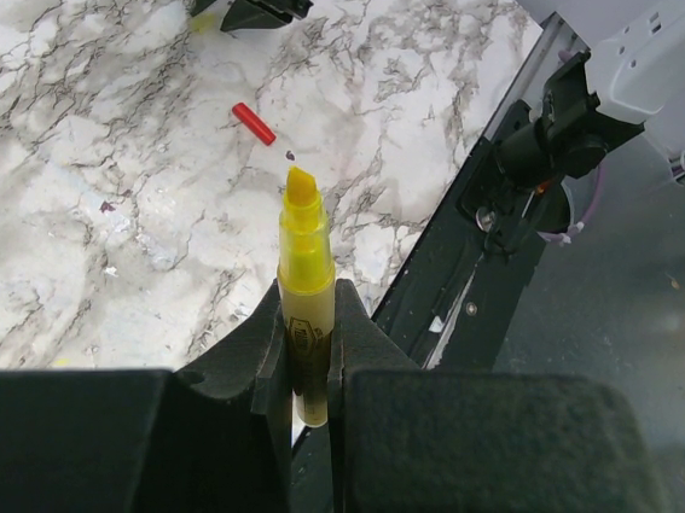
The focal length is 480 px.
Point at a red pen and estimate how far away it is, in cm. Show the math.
Pixel: (242, 111)
Edge pixels: (235, 105), (272, 140)
Apparent size = √((272 - 235)² + (140 - 105)²) = 51 px
Real size ≈ 4.2 cm
Depth = focal length · real size / apparent size = 480 · 4.2 / 51 = 39.5 cm
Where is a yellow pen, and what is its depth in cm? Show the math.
Pixel: (306, 266)
Edge pixels: (280, 296), (334, 296)
Apparent size = 334 - 280 = 54 px
Real size ≈ 1.0 cm
Depth = focal length · real size / apparent size = 480 · 1.0 / 54 = 8.9 cm
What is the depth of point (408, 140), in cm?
47.9
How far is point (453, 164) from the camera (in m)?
0.498
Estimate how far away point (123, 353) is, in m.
0.306
